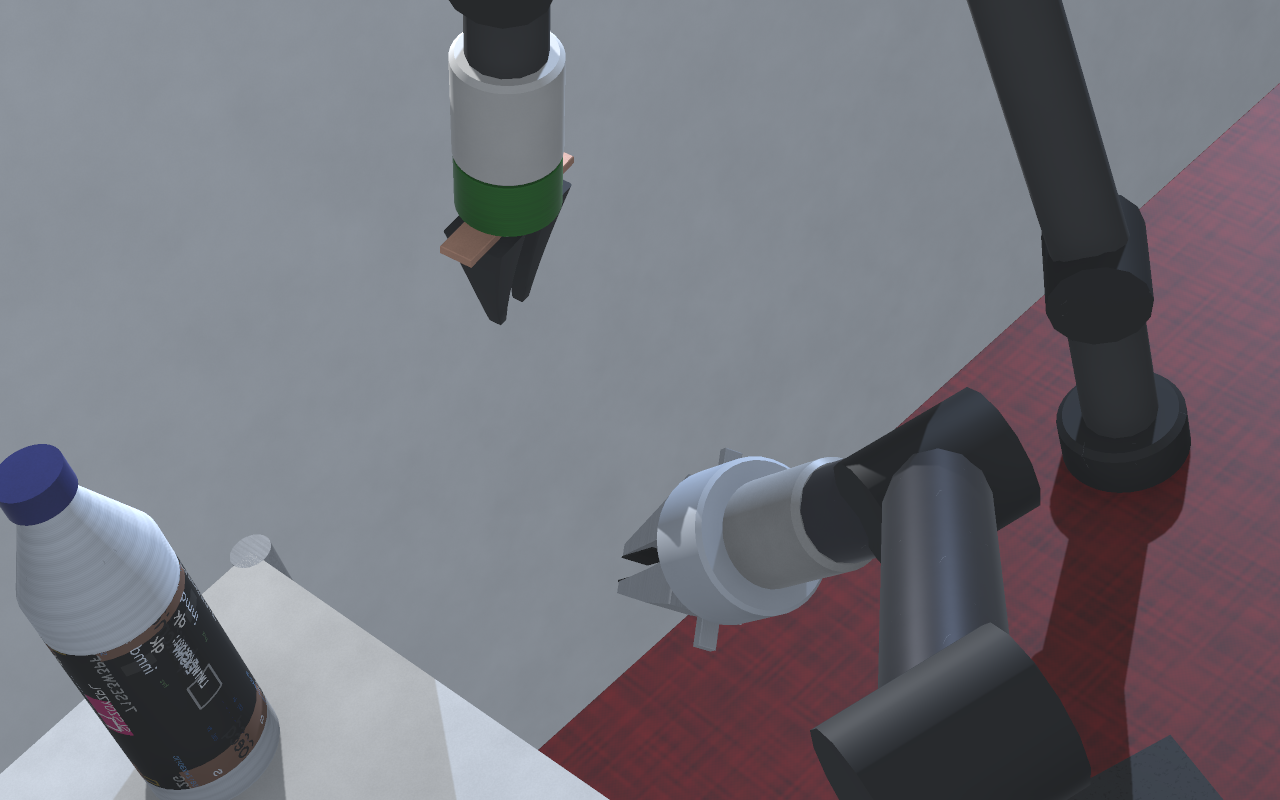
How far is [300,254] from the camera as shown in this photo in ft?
4.581

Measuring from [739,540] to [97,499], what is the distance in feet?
1.077

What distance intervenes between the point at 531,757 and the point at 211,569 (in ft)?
1.920

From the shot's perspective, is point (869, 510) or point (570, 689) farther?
point (570, 689)

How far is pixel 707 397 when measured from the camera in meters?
1.712

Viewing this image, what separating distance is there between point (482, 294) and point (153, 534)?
0.436 m

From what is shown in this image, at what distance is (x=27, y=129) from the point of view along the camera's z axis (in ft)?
4.051

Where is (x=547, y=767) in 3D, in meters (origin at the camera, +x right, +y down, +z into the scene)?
(-0.038, 0.150, 0.914)

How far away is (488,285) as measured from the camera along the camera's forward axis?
1273 mm

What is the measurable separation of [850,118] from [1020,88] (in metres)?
0.540

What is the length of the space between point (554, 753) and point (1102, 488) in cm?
36.4

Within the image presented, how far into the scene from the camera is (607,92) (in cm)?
151.2

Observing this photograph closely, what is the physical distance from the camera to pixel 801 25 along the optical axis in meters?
1.610

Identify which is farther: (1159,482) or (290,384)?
(290,384)

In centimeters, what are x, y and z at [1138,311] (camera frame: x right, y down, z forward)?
(27.7, -4.9, 124.3)

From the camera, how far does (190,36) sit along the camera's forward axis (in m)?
1.279

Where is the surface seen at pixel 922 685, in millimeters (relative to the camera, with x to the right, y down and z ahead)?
(90, 91, 714)

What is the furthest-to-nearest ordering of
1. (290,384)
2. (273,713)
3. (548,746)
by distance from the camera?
(290,384), (548,746), (273,713)

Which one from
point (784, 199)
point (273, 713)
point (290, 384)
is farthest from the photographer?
point (784, 199)

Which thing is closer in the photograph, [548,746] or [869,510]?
[869,510]

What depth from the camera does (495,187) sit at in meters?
1.214

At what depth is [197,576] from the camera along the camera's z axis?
144.9 cm

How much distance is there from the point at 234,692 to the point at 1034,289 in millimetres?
1157
